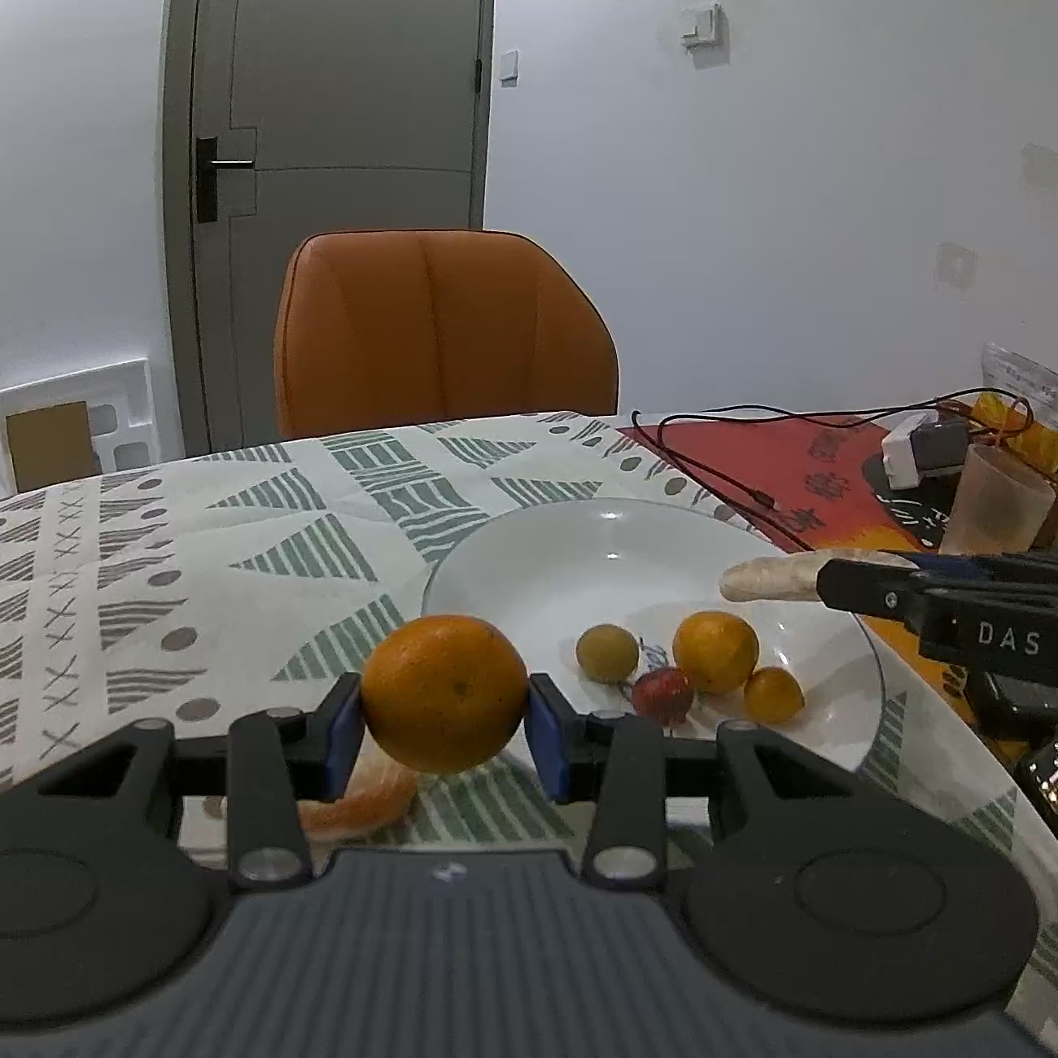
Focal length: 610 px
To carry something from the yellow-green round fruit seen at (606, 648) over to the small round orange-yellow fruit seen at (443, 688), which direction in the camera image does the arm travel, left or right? left
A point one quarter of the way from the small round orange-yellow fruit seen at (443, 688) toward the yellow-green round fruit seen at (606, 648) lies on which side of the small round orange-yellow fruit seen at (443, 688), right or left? right
